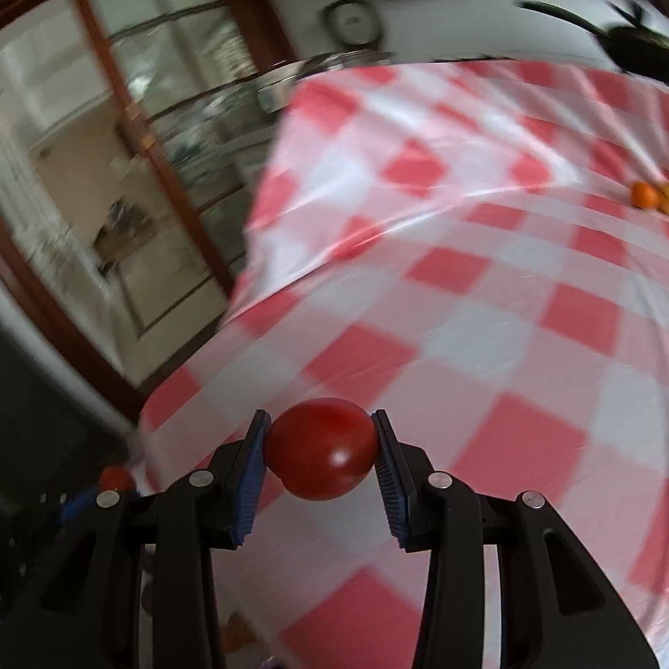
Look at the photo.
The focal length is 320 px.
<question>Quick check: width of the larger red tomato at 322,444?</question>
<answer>0.037 m</answer>
